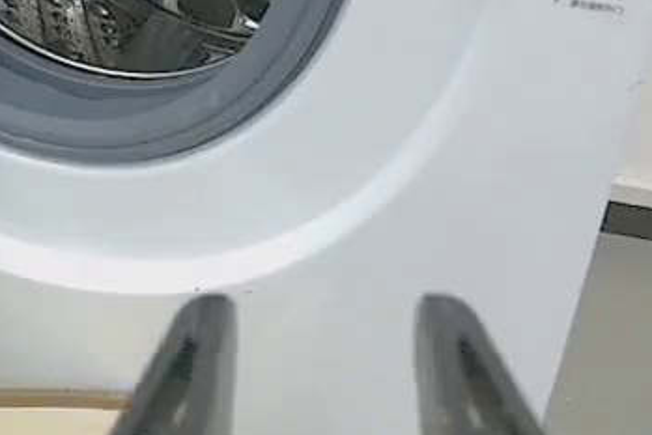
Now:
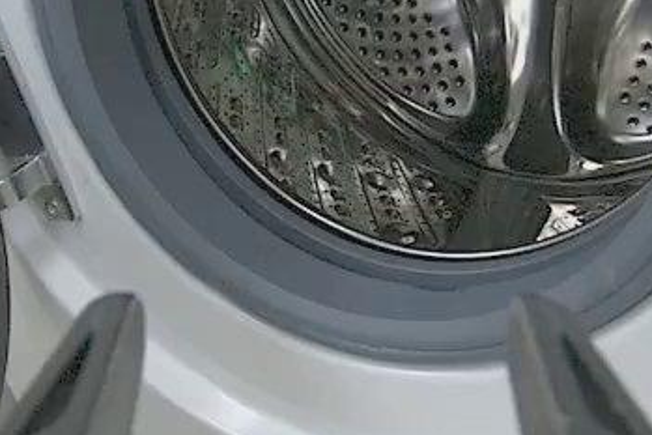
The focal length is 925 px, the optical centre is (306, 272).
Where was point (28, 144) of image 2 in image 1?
out of view
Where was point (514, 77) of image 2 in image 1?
out of view
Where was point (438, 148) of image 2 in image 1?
out of view
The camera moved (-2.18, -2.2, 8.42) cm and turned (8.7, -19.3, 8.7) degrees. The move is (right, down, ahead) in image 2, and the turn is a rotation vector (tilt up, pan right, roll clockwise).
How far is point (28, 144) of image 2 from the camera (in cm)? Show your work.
Match in image 1: out of view, so can't triangulate
Depth by eye ~ 51.2 cm
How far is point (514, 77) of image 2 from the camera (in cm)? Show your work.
Match in image 1: out of view, so can't triangulate
Depth by eye ~ 77.9 cm
